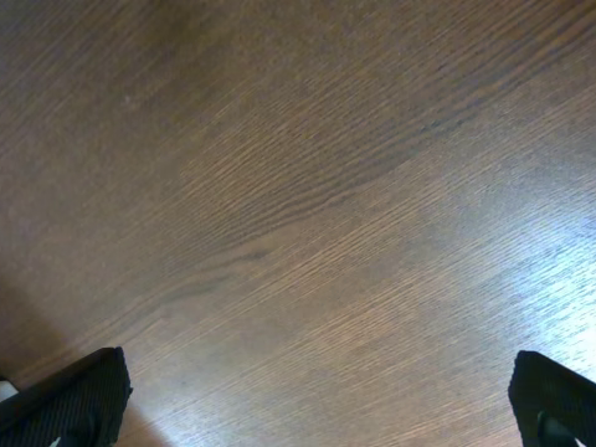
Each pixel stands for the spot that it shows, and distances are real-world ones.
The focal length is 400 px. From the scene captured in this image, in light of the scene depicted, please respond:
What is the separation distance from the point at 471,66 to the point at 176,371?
0.316m

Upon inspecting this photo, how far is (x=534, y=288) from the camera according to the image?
26.6 centimetres

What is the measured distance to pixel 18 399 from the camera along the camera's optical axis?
6.9cm

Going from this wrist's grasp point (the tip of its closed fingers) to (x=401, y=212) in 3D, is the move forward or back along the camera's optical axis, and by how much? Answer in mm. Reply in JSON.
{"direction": "forward", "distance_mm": 174}

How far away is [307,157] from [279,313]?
0.120 m

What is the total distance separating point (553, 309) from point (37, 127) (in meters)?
0.388

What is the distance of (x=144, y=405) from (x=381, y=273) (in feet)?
0.787

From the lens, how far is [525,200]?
252mm

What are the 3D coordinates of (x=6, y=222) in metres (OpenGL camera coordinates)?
(-0.231, 0.001, -0.327)

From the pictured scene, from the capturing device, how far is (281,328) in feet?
1.016

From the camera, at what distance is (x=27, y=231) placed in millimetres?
326

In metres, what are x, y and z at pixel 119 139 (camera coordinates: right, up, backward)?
(-0.126, 0.060, -0.291)

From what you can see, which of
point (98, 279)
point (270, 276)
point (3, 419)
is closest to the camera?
point (3, 419)

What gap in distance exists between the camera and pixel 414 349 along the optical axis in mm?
295

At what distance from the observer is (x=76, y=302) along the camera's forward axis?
0.338m

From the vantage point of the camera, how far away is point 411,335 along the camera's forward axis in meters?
0.292

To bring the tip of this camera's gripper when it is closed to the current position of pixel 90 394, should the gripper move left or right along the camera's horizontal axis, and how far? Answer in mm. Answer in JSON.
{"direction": "left", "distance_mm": 46}

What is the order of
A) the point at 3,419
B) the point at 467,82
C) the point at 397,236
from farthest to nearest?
the point at 397,236
the point at 467,82
the point at 3,419

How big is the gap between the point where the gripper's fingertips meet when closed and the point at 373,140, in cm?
19.2

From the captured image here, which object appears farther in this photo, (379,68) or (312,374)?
(312,374)

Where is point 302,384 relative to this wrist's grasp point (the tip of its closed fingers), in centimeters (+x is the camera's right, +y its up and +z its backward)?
(0.0, -9.3, -22.6)

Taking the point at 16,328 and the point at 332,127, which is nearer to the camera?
the point at 332,127

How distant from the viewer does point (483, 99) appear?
9.45 inches

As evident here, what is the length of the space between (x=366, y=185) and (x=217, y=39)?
13.5cm

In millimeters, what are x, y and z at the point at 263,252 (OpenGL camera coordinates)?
(-24, -21, -295)

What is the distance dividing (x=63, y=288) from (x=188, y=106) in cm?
18.7

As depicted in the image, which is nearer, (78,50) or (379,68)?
(379,68)
